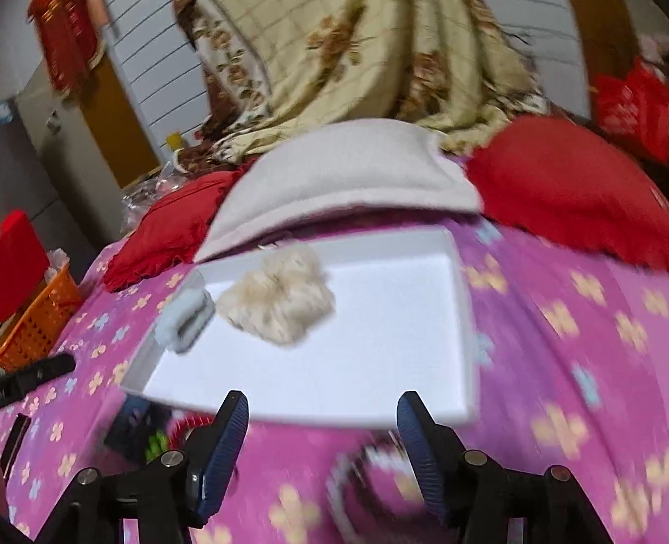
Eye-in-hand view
- Estimate depth: point [125, 311]. In cm, please. Digits only.
= 45.1
- Which is further into the scene, point [343, 73] or the cream dotted scrunchie at [281, 298]?
= point [343, 73]
- Locate the white tray and estimate the distance from the camera (cm).
= [415, 315], 26.6 centimeters
- pale blue fluffy scrunchie visible? (yes/no)
= Yes
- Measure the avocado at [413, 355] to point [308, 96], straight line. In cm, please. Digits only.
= Can't see any avocado
- Find the depth of point [460, 182]. In cm, please. Digits only.
= 35.6
